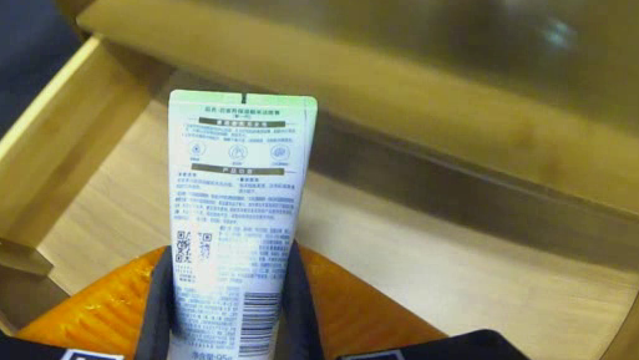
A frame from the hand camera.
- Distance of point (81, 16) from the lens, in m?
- 0.23m.
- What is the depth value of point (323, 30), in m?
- 0.22m.
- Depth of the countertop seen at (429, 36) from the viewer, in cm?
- 21cm.
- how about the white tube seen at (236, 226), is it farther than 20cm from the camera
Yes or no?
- No.
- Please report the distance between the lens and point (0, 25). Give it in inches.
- 20in.
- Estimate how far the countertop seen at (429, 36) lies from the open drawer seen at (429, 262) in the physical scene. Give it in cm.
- 17cm.
